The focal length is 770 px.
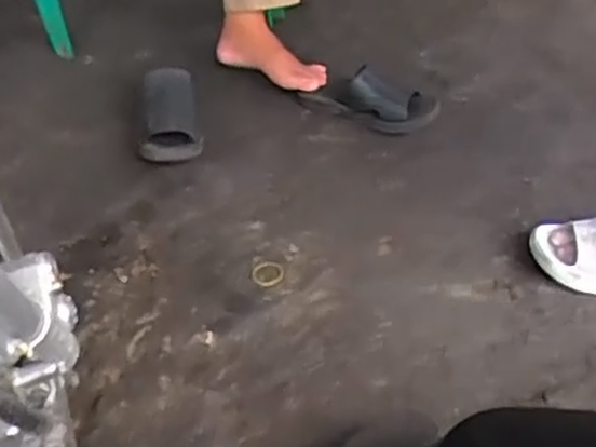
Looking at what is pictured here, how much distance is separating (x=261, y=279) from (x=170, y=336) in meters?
0.152

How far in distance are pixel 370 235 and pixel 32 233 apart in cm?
49.9

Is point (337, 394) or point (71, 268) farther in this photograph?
point (71, 268)

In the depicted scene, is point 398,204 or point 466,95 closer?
point 398,204

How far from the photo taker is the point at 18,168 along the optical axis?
3.892 ft

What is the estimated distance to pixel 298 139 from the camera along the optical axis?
1319 mm

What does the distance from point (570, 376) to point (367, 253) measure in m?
0.329

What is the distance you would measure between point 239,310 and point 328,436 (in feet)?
0.770

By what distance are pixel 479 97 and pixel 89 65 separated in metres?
0.780

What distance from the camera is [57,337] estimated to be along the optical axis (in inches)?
25.45

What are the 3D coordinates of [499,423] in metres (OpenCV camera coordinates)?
(0.174, 0.173, 0.661)

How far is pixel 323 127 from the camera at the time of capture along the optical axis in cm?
133.5

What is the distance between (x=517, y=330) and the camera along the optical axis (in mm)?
1001

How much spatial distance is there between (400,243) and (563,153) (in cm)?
37.2

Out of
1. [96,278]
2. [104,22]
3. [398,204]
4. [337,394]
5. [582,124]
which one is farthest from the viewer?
[104,22]

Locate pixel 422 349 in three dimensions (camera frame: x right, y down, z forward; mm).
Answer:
(159, 161, 979)

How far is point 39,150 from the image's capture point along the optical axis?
1.211 metres

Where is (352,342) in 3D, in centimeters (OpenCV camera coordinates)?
(7.0, 15.3, 99.1)

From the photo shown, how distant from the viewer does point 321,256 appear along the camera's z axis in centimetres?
110.7

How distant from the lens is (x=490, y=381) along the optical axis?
0.943 m

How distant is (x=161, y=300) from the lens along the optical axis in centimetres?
105.4

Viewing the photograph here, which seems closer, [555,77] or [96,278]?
[96,278]

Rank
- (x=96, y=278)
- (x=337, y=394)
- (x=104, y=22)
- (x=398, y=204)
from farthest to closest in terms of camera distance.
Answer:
(x=104, y=22)
(x=398, y=204)
(x=96, y=278)
(x=337, y=394)
